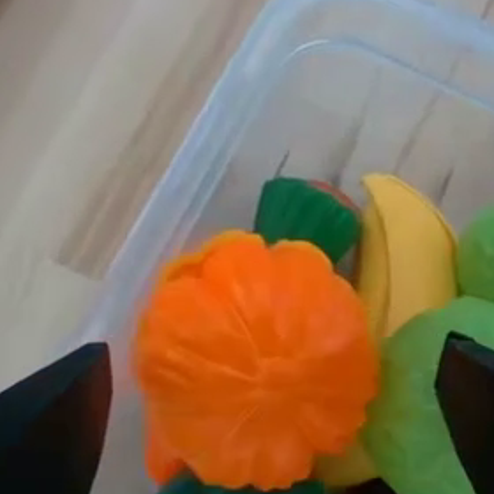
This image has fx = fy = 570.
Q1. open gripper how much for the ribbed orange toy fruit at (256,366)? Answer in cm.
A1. About 5.0 centimeters.

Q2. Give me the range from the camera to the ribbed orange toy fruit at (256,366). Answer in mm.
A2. About 108 millimeters.

